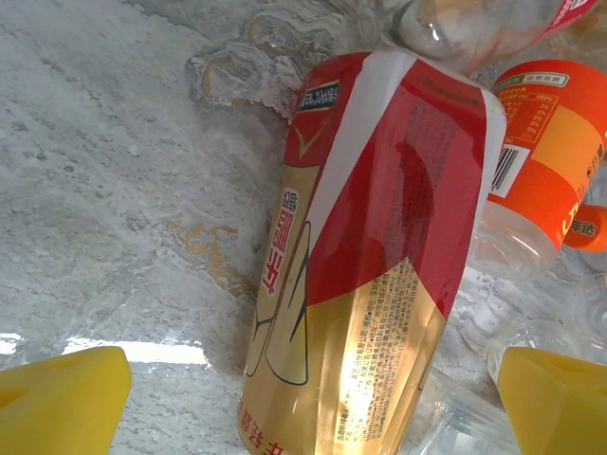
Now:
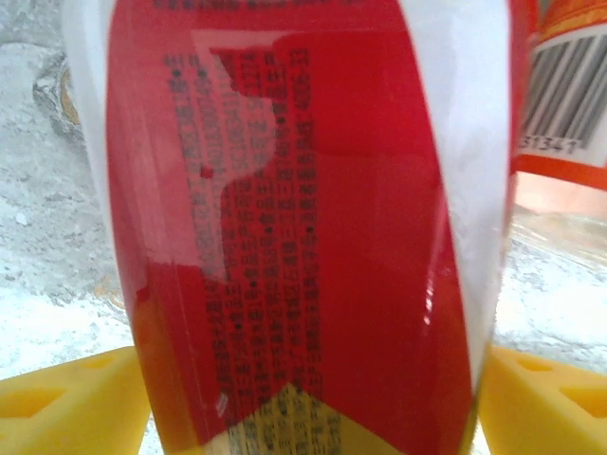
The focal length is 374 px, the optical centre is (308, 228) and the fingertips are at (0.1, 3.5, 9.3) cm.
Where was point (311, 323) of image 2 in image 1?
[423, 229]
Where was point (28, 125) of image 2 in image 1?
[172, 84]
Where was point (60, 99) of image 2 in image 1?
[203, 75]
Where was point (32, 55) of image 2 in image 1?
[196, 40]
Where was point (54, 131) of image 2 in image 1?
[189, 94]
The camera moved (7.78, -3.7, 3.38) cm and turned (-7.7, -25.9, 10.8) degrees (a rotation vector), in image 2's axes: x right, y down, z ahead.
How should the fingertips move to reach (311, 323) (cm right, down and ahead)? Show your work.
Same point in image 1: (423, 229)
Lens distortion: small
Without the rotation = (423, 229) rotated by (7.7, 25.9, -10.8) degrees = (651, 122)
Parallax in x = 651 - 311 = 340 px
Pixels from centre = 651 - 308 = 343 px
Depth = (focal length * move right - pixels from centre * move ahead) / parallax = (374 * 7.78 - 343 * 3.38) / 340 = (2909.72 - 1159.34) / 340 = 1750.38 / 340 = 5.1 cm
Right of the camera = (x - centre x) * depth / focal length = (311 - 308) * 5.1 / 374 = 0.0 cm
Down from the camera = (y - centre y) * depth / focal length = (323 - 228) * 5.1 / 374 = 1.3 cm
From the fingertips = (right, down, depth) - fingertips = (0.0, 1.3, 5.1) - (0.1, 3.5, 9.3) = (-0.1, -2.2, -4.2) cm
If I closed now, would that point be between the fingertips? no
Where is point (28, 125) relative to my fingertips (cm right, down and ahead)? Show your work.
Same point in image 1: (172, 84)
Lens distortion: small
Without the rotation = (172, 84) rotated by (7.7, 25.9, -10.8) degrees = (315, 48)
Parallax in x = 315 - 28 = 287 px
Pixels from centre = 315 - 308 = 7 px
Depth = (focal length * move right - pixels from centre * move ahead) / parallax = (374 * 7.78 - 7 * 3.38) / 287 = (2909.72 - 23.66) / 287 = 2886.06 / 287 = 10.1 cm
Right of the camera = (x - centre x) * depth / focal length = (28 - 308) * 10.1 / 374 = -7.6 cm
Down from the camera = (y - centre y) * depth / focal length = (125 - 228) * 10.1 / 374 = -2.8 cm
From the fingertips = (right, down, depth) - fingertips = (-7.6, -2.8, 10.1) - (0.1, 3.5, 9.3) = (-7.7, -6.3, 0.8) cm
If I closed now, would that point be between the fingertips? no
